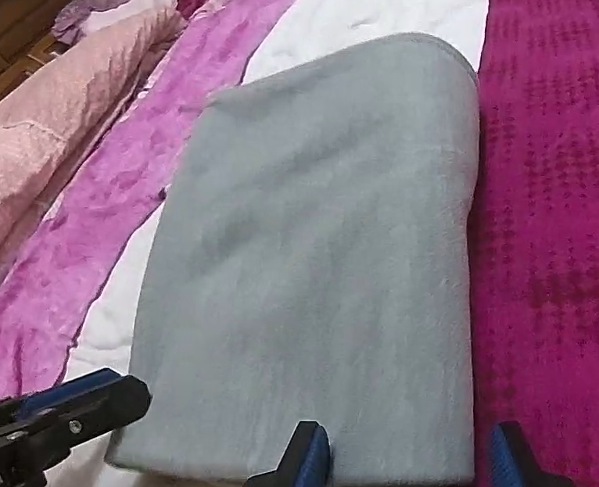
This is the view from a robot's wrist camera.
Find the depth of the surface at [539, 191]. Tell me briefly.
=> 6.2 in.
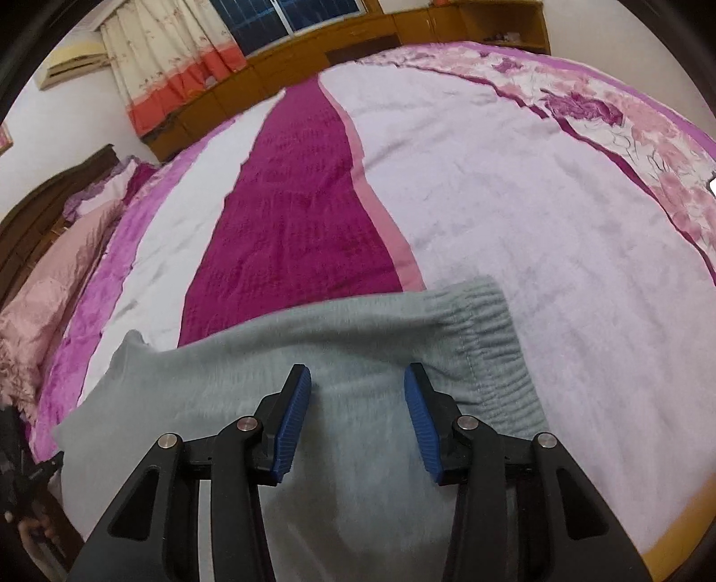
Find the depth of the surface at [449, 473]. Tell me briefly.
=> 2.4 in.
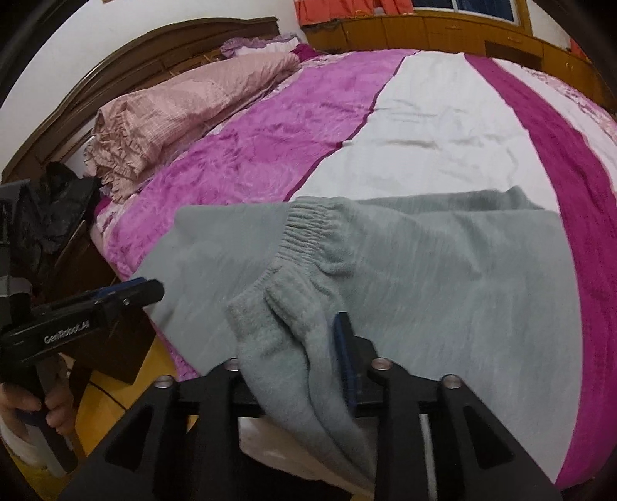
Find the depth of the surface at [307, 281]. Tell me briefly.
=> 5.2 in.
